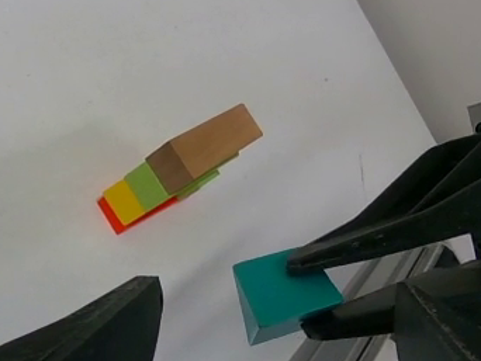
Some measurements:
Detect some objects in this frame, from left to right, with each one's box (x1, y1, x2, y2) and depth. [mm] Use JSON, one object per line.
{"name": "yellow block", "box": [104, 180, 145, 226], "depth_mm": 336}
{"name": "green block", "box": [125, 162, 172, 212], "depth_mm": 319}
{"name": "brown wooden block", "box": [146, 104, 263, 194], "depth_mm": 310}

